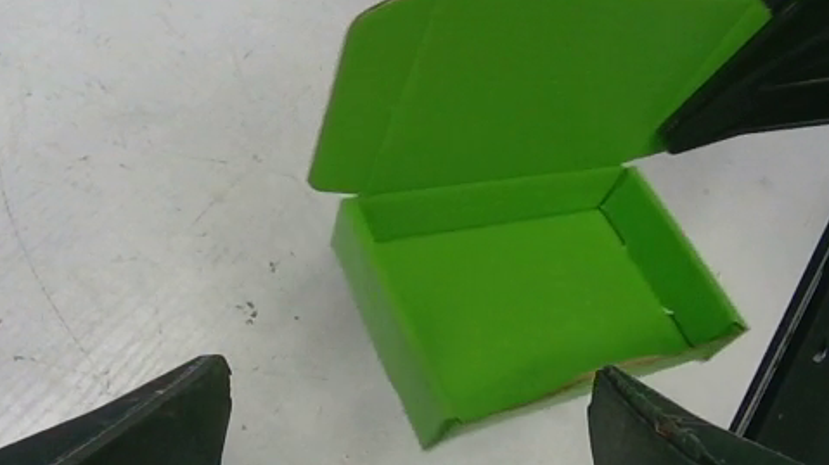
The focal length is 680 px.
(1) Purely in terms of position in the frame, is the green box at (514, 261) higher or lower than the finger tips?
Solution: Higher
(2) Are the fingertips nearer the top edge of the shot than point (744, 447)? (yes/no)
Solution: Yes
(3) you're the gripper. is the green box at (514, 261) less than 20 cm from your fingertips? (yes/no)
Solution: Yes
